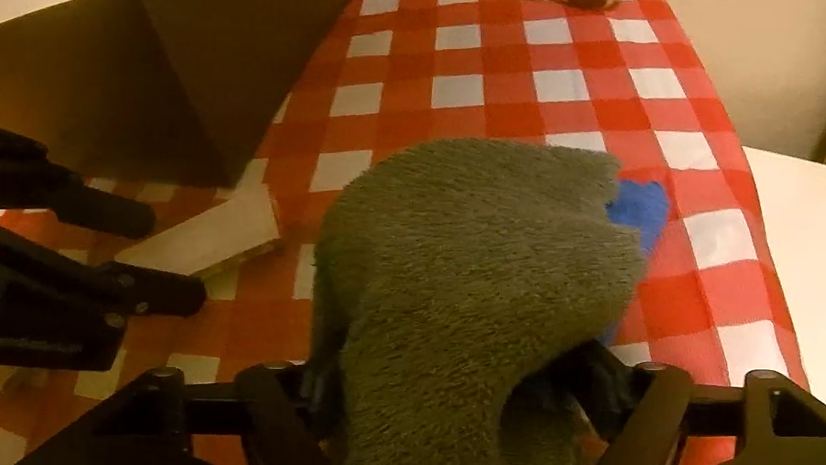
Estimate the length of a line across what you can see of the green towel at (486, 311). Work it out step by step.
Real size ≈ 7.6 cm
Edge pixels: (314, 311), (623, 311)
Size in the image = 623 - 314 = 309 px
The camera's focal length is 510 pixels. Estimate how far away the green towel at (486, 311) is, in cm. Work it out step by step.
Distance = focal length * real size / size in the image = 510 * 7.6 / 309 = 12.5 cm
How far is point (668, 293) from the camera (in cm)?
18.4
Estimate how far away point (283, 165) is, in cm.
24.5
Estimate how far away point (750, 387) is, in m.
0.08
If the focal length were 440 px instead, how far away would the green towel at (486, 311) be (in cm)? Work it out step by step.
Distance = focal length * real size / size in the image = 440 * 7.6 / 309 = 10.8 cm
